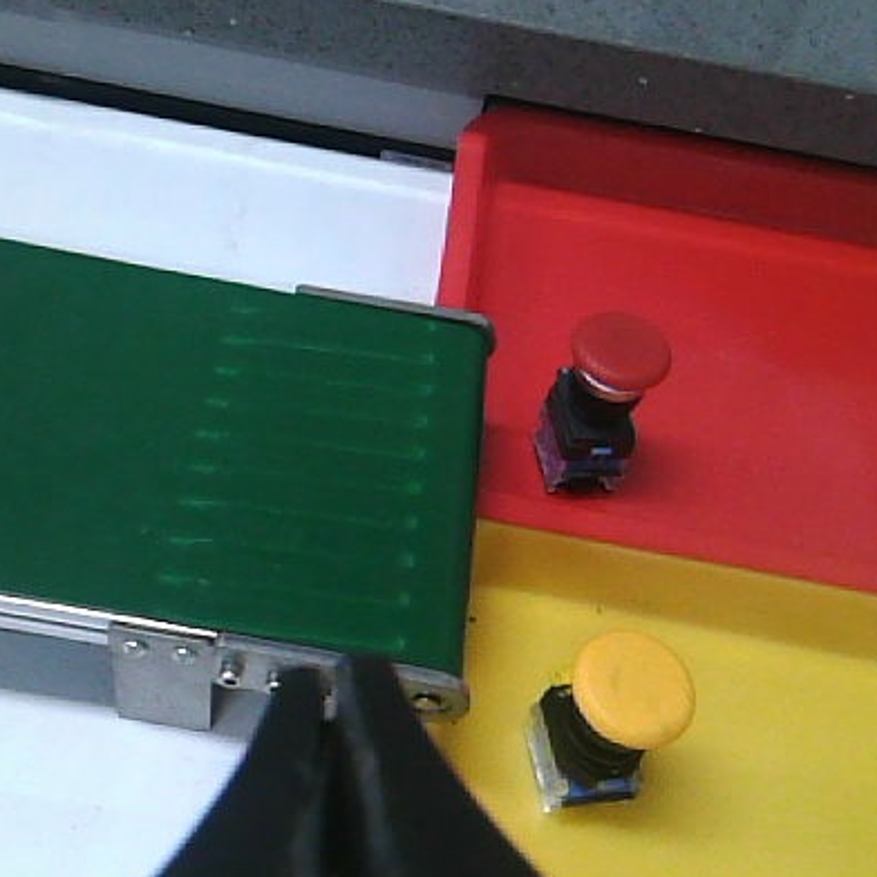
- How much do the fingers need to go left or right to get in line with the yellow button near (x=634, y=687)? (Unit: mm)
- 88 millimetres to the right
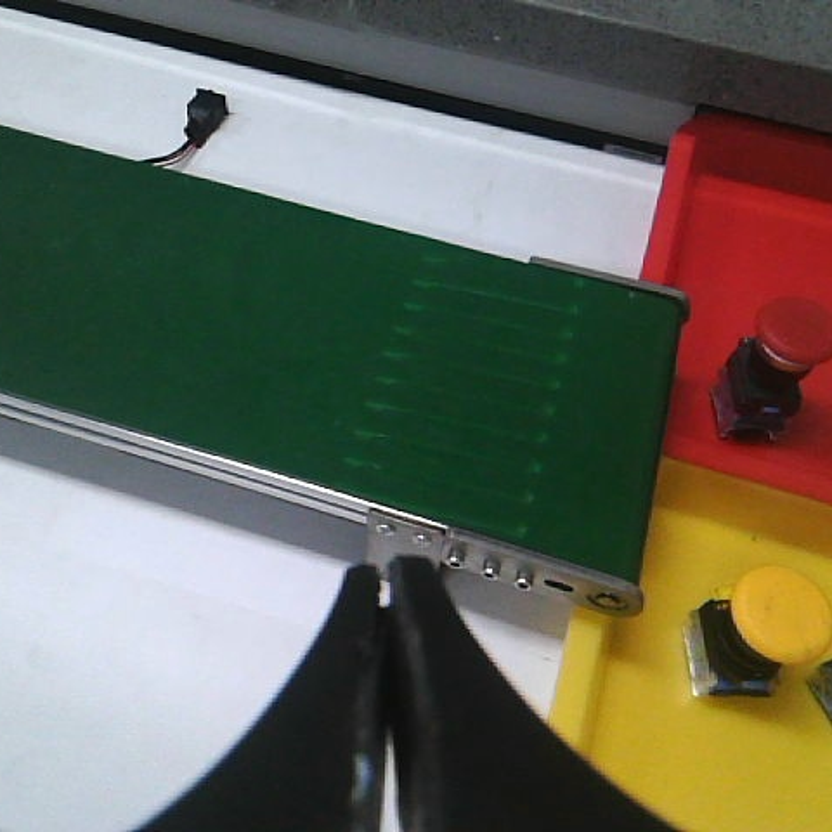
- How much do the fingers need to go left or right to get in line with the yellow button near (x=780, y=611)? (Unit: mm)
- 142 millimetres to the right
